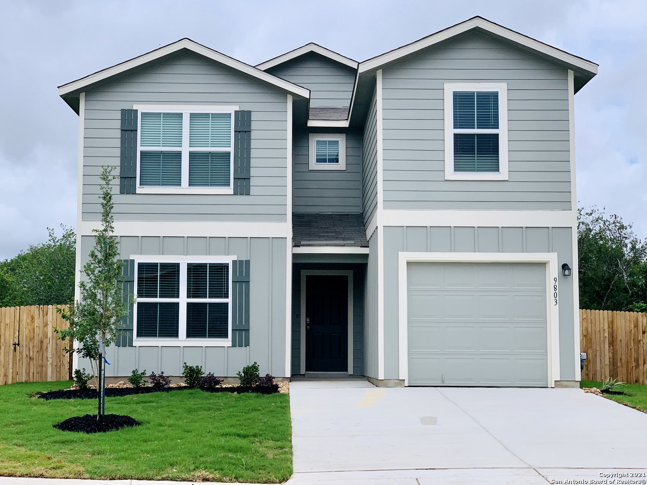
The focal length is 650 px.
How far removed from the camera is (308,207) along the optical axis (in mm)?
13570

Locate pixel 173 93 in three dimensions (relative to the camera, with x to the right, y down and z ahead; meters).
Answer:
(-2.69, -2.67, 11.60)

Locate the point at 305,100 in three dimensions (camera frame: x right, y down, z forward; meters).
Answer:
(-0.33, -2.60, 11.88)

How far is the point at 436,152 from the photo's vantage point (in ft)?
35.6

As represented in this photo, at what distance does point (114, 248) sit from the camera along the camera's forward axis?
7.98 meters

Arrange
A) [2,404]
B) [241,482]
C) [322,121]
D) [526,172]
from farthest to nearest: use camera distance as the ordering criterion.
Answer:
[322,121] → [526,172] → [2,404] → [241,482]

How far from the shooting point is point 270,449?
657cm

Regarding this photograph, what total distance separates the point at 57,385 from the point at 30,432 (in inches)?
184

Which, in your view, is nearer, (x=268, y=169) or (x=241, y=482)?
(x=241, y=482)

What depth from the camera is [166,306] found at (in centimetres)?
1119

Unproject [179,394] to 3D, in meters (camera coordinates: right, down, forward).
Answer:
(-2.21, 2.34, 9.96)

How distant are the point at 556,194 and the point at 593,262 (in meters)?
11.6

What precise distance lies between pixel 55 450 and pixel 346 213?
8263 millimetres

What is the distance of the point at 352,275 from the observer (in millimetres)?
13445

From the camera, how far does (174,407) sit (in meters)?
8.91

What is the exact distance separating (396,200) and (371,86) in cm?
220

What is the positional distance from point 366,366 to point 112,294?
19.6 feet

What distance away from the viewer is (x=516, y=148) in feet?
35.5

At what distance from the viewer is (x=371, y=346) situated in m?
11.6

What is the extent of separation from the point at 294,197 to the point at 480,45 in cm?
483

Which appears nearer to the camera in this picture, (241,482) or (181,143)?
(241,482)

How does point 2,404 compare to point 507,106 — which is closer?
point 2,404

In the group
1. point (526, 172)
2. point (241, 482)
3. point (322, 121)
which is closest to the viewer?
point (241, 482)
